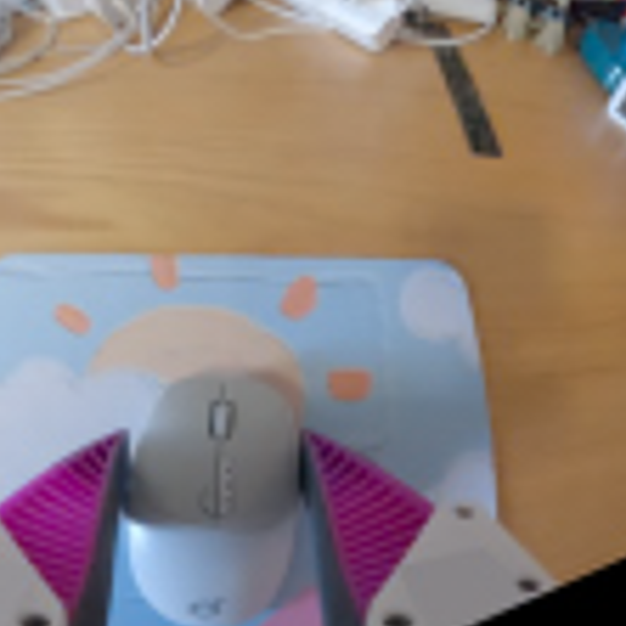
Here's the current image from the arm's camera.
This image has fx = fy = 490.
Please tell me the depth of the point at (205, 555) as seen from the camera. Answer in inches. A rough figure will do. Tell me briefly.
The z-distance from the camera to the point at (205, 555) is 6 in.
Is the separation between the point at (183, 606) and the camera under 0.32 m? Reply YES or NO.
YES.
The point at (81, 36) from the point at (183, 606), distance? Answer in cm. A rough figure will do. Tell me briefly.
The Euclidean distance from the point at (81, 36) to the point at (183, 606) measures 38 cm.
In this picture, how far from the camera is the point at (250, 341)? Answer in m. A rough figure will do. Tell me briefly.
The point at (250, 341) is at a depth of 0.23 m.
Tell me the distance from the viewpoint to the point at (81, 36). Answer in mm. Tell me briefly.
The distance from the camera to the point at (81, 36) is 305 mm.
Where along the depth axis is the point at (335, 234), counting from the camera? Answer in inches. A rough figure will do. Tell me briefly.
The z-distance from the camera to the point at (335, 234) is 10 in.
